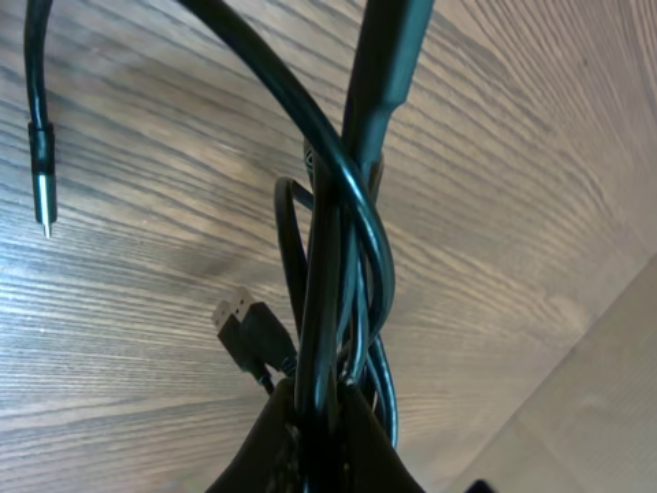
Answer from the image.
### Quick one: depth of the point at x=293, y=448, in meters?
Looks like 0.075 m.

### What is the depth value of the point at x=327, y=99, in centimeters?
22.4 cm from the camera.

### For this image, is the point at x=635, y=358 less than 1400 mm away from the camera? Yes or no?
yes

